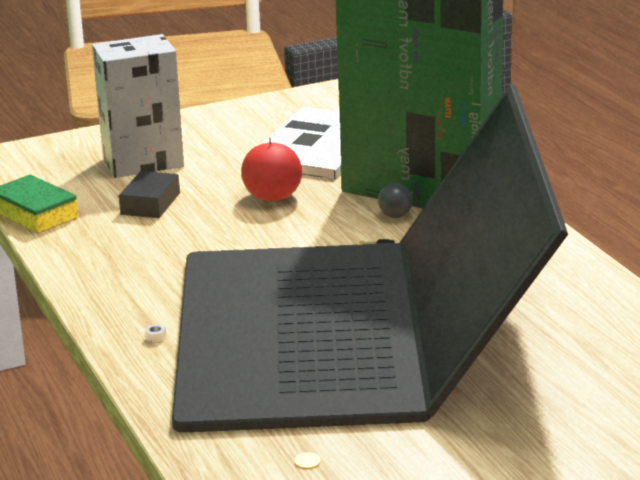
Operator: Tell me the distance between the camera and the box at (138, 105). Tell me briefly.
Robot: That's 2.10 meters.
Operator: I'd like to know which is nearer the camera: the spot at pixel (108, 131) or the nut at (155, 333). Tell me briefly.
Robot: The nut at (155, 333) is closest.
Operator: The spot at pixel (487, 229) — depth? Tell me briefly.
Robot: Somewhere near 1.69 meters.
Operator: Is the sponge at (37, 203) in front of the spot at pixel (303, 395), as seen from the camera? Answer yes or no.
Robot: no
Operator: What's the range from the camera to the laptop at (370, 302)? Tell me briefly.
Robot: The laptop at (370, 302) sits about 1.79 meters away.
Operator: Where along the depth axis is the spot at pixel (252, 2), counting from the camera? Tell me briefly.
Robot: About 3.72 meters.
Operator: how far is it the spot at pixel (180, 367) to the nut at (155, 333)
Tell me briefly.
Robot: It comes to 0.08 meters.
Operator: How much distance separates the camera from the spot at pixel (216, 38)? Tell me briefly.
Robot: About 3.73 meters from the camera.
